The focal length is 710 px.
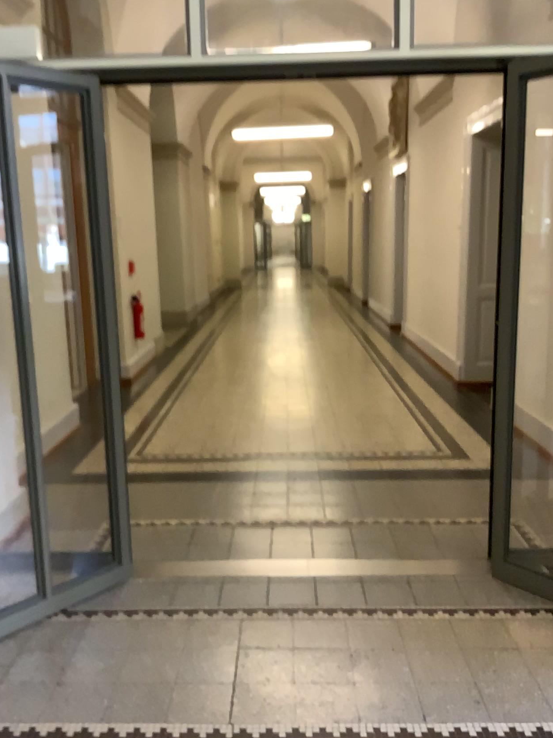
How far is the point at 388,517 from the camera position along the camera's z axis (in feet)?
12.6

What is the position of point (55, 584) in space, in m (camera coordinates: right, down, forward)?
(-0.92, 0.89, 2.94)

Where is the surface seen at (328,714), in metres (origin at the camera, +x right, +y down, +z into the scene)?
(0.16, 1.09, 2.27)

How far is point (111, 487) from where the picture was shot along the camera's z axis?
10.0 feet

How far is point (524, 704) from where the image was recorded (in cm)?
231

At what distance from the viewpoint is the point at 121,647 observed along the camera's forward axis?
8.69 feet

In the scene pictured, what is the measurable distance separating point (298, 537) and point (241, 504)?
1.86ft

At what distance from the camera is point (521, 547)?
11.2 ft

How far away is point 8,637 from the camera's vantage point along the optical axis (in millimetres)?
2725

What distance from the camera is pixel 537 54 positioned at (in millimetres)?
2676

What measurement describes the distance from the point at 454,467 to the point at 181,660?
2.54 meters

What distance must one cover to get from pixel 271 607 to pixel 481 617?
0.83 metres

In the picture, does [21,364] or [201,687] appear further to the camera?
[21,364]

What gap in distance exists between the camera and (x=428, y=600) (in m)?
2.95

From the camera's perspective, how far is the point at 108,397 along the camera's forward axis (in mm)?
2995

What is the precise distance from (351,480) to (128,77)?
2652mm

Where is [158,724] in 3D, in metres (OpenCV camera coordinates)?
(-0.37, 1.11, 2.23)

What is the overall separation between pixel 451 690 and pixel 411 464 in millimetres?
2349

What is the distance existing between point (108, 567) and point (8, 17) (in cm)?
329
